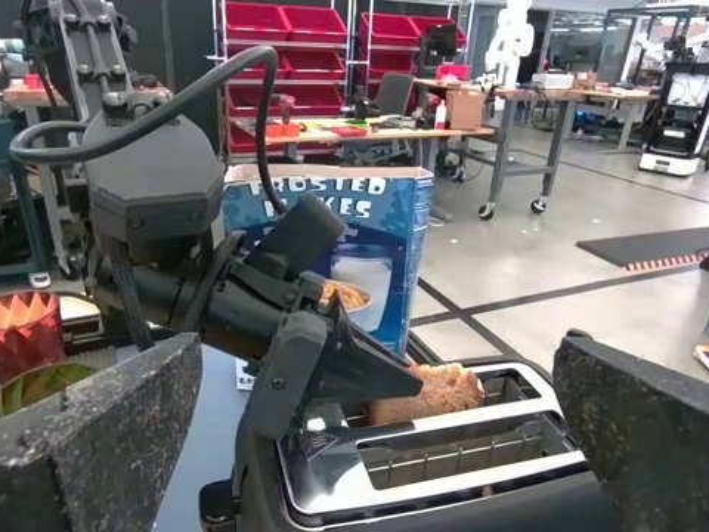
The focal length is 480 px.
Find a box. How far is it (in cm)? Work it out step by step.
Location: (464, 98)
Edges: (465, 89), (465, 129)
Span in the image = 129 - 89 = 40 px
Physical span: about 27.1 cm
Distance from the camera = focal length * physical span / span in the image = 480 * 27.1 / 40 = 325.2 cm
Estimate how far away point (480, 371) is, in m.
0.335
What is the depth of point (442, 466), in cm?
26.8
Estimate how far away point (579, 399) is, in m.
0.094
